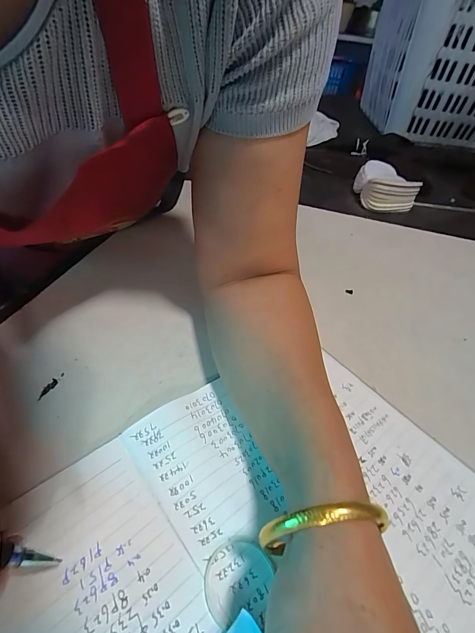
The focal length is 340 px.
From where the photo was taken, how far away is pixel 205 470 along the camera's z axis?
0.728 ft

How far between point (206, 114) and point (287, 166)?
0.205ft

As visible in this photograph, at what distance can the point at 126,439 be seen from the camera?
23.2 cm

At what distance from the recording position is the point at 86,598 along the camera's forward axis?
0.173 metres

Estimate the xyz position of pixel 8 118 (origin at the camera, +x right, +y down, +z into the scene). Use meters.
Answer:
(-0.120, -0.104, 0.176)

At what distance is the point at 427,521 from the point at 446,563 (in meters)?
0.022

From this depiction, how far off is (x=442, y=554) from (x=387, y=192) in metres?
0.504

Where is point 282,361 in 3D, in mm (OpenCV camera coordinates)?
(30, 30, 221)

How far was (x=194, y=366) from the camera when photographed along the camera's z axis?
0.296 meters

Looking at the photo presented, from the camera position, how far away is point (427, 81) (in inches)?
30.43

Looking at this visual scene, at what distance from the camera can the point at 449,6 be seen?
2.272ft

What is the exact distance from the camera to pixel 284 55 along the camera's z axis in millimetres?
178

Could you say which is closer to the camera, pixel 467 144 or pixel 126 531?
pixel 126 531

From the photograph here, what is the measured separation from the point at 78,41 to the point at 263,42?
92 millimetres

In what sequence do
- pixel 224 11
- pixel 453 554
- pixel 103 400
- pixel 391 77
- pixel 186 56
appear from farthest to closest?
pixel 391 77 > pixel 103 400 > pixel 453 554 > pixel 186 56 > pixel 224 11

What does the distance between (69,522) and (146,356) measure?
0.451 ft

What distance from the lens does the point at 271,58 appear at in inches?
7.00

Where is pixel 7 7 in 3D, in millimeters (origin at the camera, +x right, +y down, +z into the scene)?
(-110, -147, 160)

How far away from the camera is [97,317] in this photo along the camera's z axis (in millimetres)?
334

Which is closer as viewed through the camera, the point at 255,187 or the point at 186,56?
the point at 186,56

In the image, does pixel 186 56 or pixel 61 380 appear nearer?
pixel 186 56

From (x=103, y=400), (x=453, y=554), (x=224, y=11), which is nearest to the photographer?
(x=224, y=11)

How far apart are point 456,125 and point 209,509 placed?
3.343 feet
